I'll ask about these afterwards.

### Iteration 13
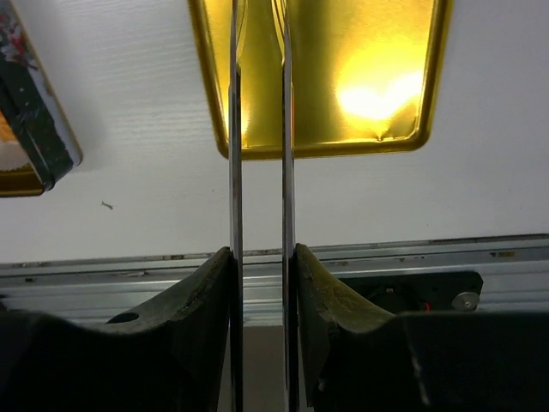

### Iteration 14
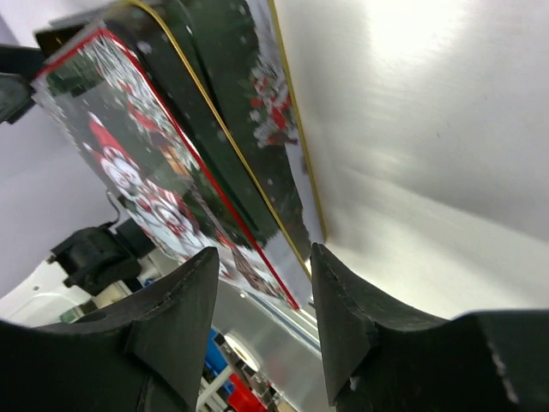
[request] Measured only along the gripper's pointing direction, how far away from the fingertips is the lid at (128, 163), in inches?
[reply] 2.6 in
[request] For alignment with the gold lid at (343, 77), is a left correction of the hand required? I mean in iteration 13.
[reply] no
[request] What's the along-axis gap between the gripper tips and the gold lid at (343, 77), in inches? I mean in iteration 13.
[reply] 6.4 in
